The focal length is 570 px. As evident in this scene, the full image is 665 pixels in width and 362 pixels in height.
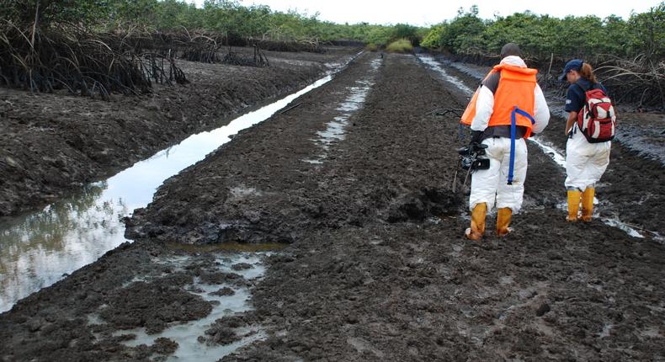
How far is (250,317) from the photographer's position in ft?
13.1

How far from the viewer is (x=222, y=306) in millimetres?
4281

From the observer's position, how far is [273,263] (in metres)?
5.16

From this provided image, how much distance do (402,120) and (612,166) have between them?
185 inches

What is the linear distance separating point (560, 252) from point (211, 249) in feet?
10.9

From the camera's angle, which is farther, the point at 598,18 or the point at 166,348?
the point at 598,18

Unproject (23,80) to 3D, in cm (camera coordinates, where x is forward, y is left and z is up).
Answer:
(1103, 598, 195)

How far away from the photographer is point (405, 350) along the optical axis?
3.49m

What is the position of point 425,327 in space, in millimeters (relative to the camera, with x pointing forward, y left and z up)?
(3811, -622, -983)

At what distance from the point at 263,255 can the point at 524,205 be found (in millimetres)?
3604

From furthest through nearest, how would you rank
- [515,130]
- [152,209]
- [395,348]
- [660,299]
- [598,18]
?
1. [598,18]
2. [152,209]
3. [515,130]
4. [660,299]
5. [395,348]

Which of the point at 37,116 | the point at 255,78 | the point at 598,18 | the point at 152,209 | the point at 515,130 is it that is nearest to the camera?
the point at 515,130

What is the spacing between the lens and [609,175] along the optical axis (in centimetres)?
862

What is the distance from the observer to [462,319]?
3941 millimetres

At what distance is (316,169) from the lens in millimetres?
7988

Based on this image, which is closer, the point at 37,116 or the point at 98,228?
the point at 98,228

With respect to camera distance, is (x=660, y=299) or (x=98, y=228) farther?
(x=98, y=228)

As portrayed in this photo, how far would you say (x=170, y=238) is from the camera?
582 centimetres

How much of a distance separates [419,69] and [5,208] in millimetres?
26594

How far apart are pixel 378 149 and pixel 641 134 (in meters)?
5.20

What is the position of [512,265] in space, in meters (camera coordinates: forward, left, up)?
(4.94, -1.56, -0.73)

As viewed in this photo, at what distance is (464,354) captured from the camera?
346 cm

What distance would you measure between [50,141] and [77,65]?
3853 millimetres
